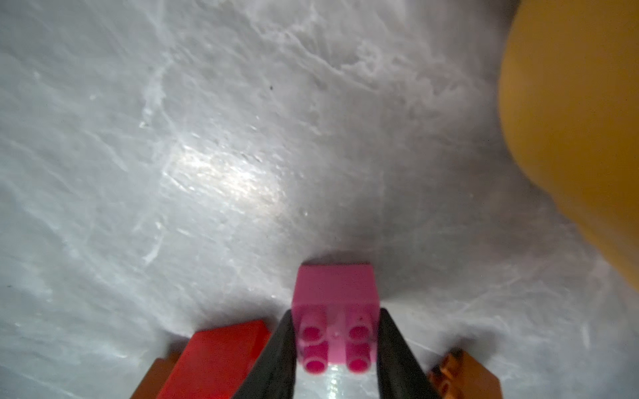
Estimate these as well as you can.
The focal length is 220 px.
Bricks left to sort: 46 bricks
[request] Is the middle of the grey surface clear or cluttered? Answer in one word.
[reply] Clear
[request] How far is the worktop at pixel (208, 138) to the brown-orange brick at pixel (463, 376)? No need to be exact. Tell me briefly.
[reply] Approximately 147 mm.
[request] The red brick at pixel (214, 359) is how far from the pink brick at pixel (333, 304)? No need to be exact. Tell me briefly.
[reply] About 63 mm apart.
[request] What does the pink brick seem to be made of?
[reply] It seems to be made of plastic.
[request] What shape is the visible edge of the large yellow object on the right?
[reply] Its visible edge is curved and rounded.
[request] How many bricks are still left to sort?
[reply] 46 bricks
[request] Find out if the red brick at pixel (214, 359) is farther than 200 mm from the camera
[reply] No
